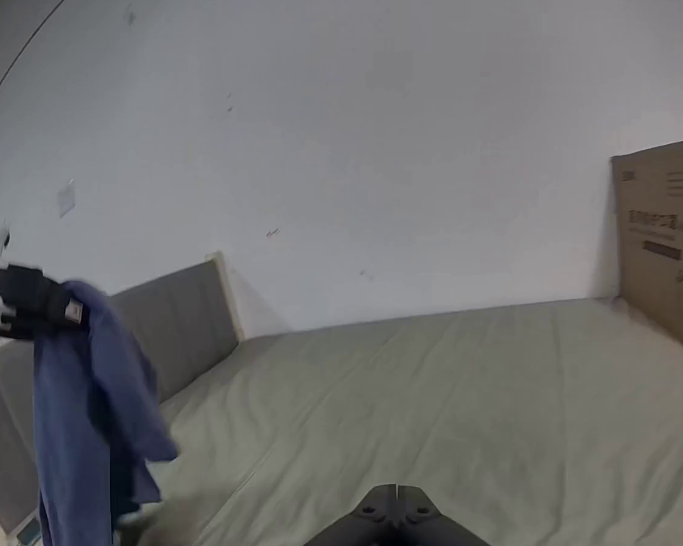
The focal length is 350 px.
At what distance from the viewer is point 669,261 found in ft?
2.06

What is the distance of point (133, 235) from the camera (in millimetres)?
1573

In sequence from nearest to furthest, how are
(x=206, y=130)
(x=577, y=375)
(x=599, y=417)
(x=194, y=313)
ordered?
1. (x=599, y=417)
2. (x=577, y=375)
3. (x=194, y=313)
4. (x=206, y=130)

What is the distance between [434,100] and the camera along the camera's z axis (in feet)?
3.53

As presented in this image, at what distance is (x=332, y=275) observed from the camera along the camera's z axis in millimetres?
1297

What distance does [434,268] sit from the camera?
117.9 centimetres

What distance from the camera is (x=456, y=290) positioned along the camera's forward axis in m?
1.17

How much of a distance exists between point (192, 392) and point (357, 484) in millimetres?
712

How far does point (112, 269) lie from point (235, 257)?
0.86 m

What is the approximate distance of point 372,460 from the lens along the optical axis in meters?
0.48

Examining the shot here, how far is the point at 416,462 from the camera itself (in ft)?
1.47

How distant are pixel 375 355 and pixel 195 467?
534mm

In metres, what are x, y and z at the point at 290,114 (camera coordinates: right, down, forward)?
(-0.200, -0.595, 1.232)

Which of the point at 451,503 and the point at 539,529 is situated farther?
the point at 451,503

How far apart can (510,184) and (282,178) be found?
806 millimetres

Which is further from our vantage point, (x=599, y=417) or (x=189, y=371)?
(x=189, y=371)

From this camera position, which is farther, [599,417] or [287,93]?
[287,93]

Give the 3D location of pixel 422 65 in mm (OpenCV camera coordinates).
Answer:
(247, -731, 1061)

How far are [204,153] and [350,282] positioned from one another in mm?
829

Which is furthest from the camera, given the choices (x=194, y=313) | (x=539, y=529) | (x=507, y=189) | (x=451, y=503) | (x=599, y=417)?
(x=194, y=313)

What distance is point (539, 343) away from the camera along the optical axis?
2.448 feet

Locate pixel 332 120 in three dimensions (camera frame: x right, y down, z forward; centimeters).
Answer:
(-4.6, -54.9, 119.3)

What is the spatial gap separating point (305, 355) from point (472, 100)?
0.99m
